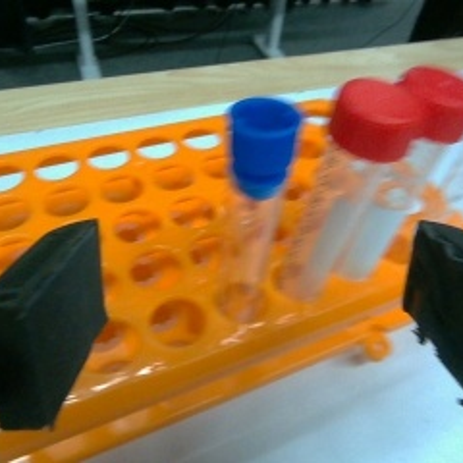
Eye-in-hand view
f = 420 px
Question: Which half, top or bottom, does the test tube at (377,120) occupy after the frame is given a three-quarter turn anticlockwise?
Answer: Bottom.

Question: To set a cup at the far right of the pair in the image, next to which object should it go, the blue cap at (265,120) or the test tube?
Answer: The test tube.

